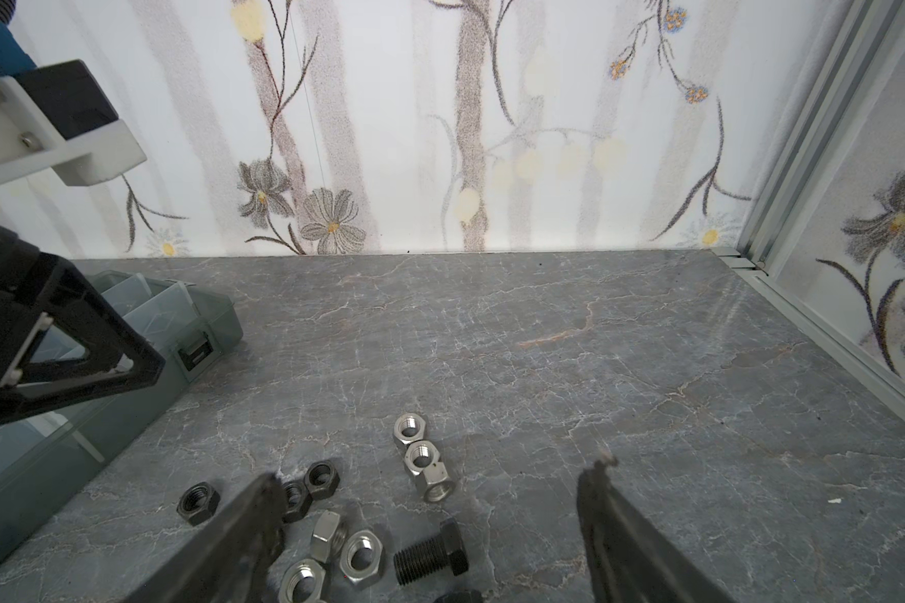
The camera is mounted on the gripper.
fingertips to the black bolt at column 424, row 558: 0.133 metres
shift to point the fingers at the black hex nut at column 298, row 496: left by 0.087 metres and down by 0.135 metres
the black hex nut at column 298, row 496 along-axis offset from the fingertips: 0.096 metres
